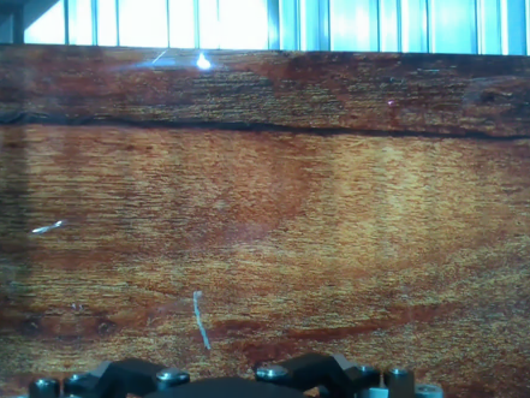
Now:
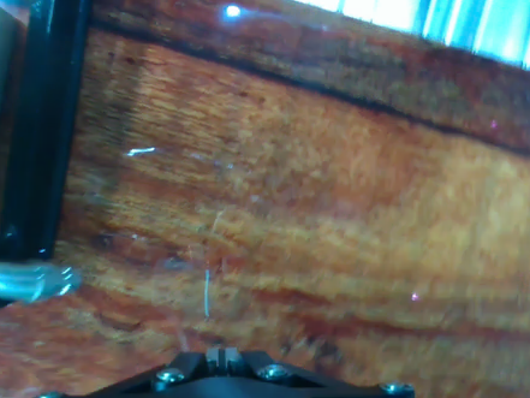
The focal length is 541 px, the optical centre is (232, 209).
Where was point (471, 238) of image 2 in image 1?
[378, 226]
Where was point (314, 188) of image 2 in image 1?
[220, 218]
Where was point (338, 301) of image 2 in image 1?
[272, 320]
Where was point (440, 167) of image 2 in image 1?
[330, 168]
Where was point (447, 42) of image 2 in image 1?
[303, 48]
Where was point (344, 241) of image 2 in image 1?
[262, 261]
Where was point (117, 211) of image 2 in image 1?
[37, 292]
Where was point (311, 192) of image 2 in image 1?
[219, 223]
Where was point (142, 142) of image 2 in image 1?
[44, 219]
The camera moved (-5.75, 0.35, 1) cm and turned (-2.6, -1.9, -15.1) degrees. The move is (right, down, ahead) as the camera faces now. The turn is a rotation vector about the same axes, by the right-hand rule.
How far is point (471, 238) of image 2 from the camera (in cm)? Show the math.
Match in image 1: (378, 226)
Lens distortion: small
With the camera's turn undone = (378, 226) rotated by (2.6, 1.9, 15.1) degrees = (391, 242)
Parallax in x = 391 - 471 = -80 px
Pixels from centre = 391 - 232 = 159 px
Depth = (focal length · move right - pixels from centre · move ahead) / parallax = (541 · (-5.75) - 159 · 1) / (-80) = (-3110.75 - 159) / (-80) = -3269.75 / (-80) = 40.9 cm
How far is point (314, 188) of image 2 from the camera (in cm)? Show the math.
Match in image 1: (220, 218)
Lens distortion: small
With the camera's turn undone = (220, 218) rotated by (2.6, 1.9, 15.1) degrees = (239, 193)
Parallax in x = 239 - 314 = -75 px
Pixels from centre = 239 - 232 = 7 px
Depth = (focal length · move right - pixels from centre · move ahead) / parallax = (541 · (-5.75) - 7 · 1) / (-75) = (-3110.75 - 7) / (-75) = -3117.75 / (-75) = 41.6 cm
